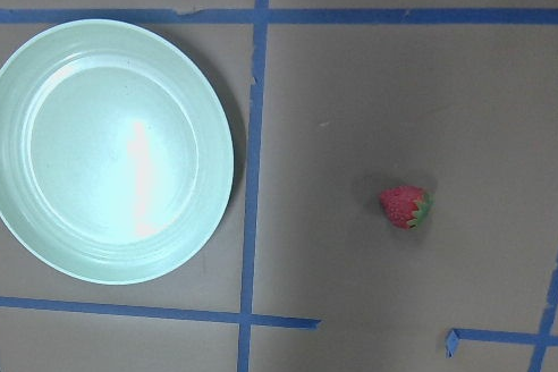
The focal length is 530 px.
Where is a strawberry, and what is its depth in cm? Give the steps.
Location: (407, 204)
Endpoints: (386, 211), (431, 201)
Size in the image = sqrt((431 - 386)^2 + (211 - 201)^2) = 46 px
True size: about 3.2 cm
Distance from the camera = focal length * true size / size in the image = 530 * 3.2 / 46 = 36.9 cm
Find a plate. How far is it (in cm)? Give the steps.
Location: (107, 143)
Endpoints: (45, 31), (166, 272)
Size in the image = sqrt((166 - 45)^2 + (272 - 31)^2) = 270 px
True size: about 19.6 cm
Distance from the camera = focal length * true size / size in the image = 530 * 19.6 / 270 = 38.5 cm
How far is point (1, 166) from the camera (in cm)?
41.8
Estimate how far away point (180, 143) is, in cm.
40.2
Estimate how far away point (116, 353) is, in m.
0.481
